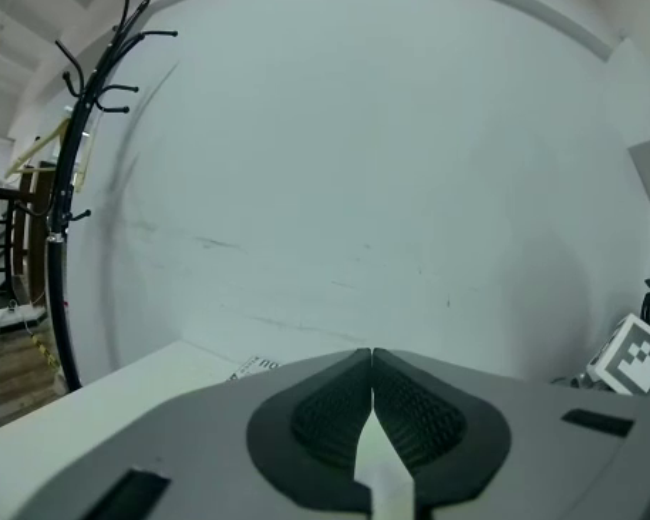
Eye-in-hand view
Q1. How far would I have to move to get from the spot at pixel (346, 103) to the spot at pixel (477, 349) in a straight line in centimeters?
A1. Close to 66.6 cm.

Q2. depth of the spot at pixel (346, 103)
(Unit: centimeters)
A2. About 43.5 cm from the camera.

Q3. please estimate depth for the spot at pixel (246, 332)
(Unit: centimeters)
A3. Roughly 51.7 cm from the viewpoint.

Q4. Is the camera closer to the spot at pixel (477, 349) than to the spot at pixel (391, 402)? Answer yes or no.
A4. No.

Q5. I'm trying to tell which is farther from the camera, the spot at pixel (544, 278) or the spot at pixel (300, 49).
A5. The more distant is the spot at pixel (300, 49).

Q6. distance camera the spot at pixel (336, 140)
(Unit: centimeters)
A6. Roughly 44.6 cm.

